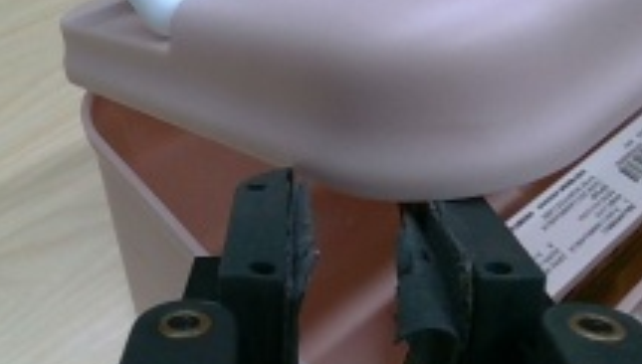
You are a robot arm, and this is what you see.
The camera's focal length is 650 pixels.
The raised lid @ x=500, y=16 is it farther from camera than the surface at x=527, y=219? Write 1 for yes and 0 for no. 0
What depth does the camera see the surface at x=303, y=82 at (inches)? About 3.7 inches.
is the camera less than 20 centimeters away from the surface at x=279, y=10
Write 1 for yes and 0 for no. 1
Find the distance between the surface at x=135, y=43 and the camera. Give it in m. Its depth is about 0.148 meters.
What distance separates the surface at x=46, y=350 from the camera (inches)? It's about 10.7 inches away.
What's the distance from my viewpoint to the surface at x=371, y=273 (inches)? That's 11.9 inches.
